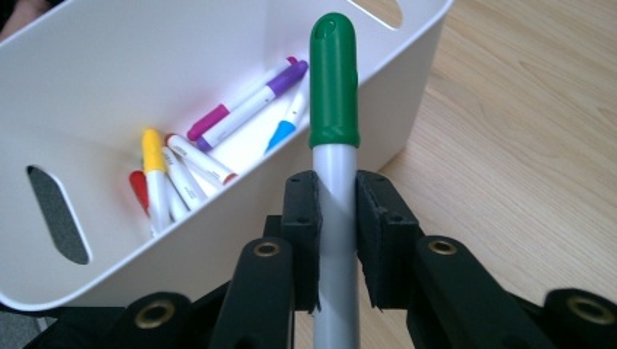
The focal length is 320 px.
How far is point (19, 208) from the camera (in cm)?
16.9
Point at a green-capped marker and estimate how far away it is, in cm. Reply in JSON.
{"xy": [332, 35], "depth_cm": 10.6}
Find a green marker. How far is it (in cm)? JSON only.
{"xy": [335, 135], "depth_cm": 9.7}
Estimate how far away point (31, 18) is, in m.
0.278
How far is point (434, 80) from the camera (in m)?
0.304
